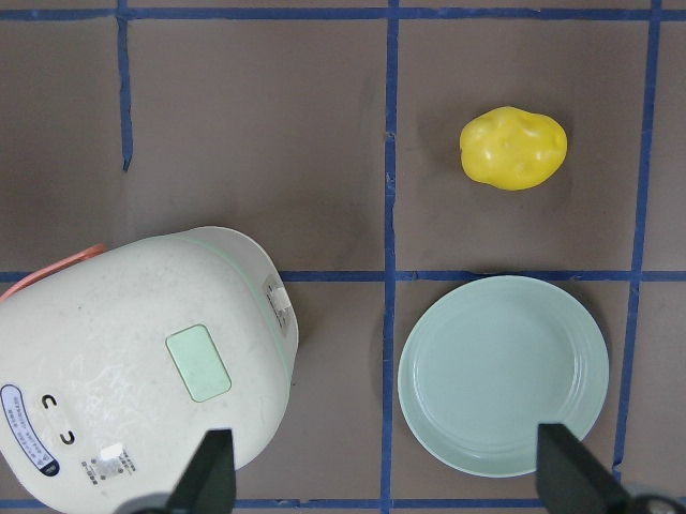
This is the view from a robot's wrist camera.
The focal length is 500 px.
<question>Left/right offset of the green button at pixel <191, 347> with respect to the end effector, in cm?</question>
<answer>Looks like 10.5 cm to the left.</answer>
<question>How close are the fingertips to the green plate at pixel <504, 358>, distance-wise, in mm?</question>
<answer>About 363 mm from the green plate at pixel <504, 358>.</answer>
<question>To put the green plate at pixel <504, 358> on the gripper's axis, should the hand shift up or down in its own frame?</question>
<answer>To aim directly at the green plate at pixel <504, 358>, the end effector must shift, in its own frame, down.</answer>
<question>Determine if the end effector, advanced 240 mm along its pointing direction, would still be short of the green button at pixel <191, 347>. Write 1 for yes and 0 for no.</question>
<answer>0</answer>
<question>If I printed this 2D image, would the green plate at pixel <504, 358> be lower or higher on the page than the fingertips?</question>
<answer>The green plate at pixel <504, 358> is higher in the 2D image.</answer>
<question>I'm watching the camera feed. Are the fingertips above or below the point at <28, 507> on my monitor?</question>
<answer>In the picture, the fingertips are above the point at <28, 507>.</answer>
